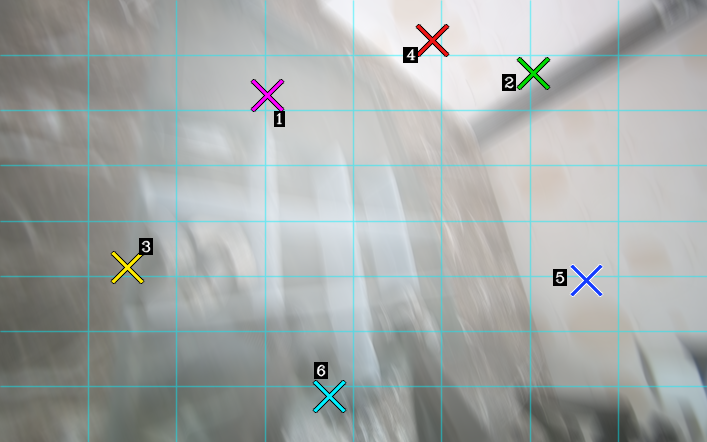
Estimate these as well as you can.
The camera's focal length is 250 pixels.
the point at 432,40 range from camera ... 54 cm
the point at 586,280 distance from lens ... 56 cm
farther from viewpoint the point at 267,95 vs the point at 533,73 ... The point at 533,73
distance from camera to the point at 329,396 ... 17 cm
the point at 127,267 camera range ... 13 cm
